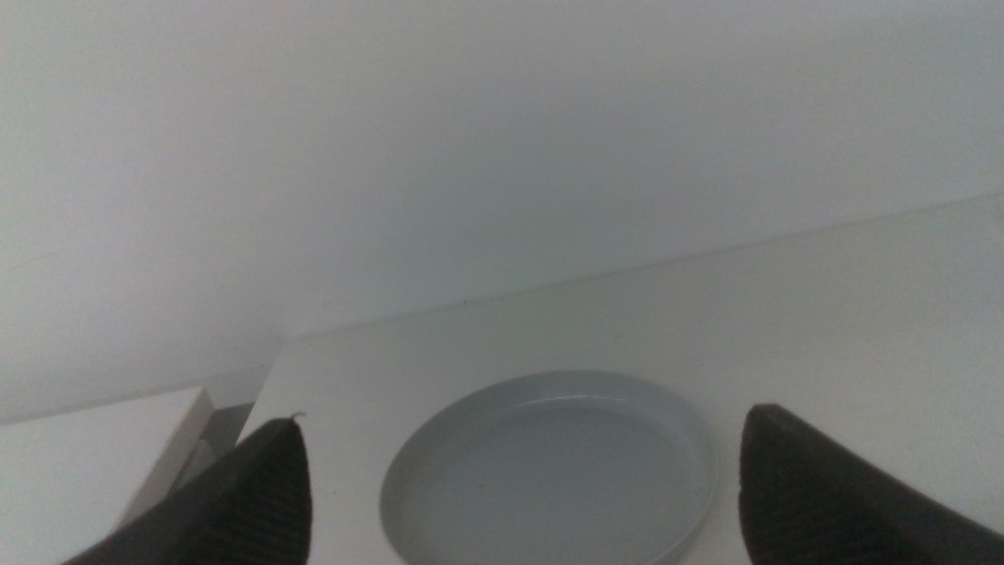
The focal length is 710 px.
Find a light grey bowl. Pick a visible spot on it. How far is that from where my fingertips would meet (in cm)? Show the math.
Where the fingertips would meet: at (525, 468), depth: about 11.9 cm
Light grey bowl: at (556, 473), depth: about 41.3 cm
Ahead = object depth - fingertip depth = 41.3 - 11.9 = 29.4 cm
Right of the fingertips: about 2.8 cm
Down from the fingertips: about 8.0 cm
Total distance = sqrt(ahead^2 + right^2 + down^2) = sqrt(29.4^2 + 2.8^2 + 8.0^2) = 30.6 cm
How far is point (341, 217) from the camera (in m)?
0.618
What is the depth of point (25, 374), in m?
0.660
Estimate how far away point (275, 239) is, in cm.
62.2
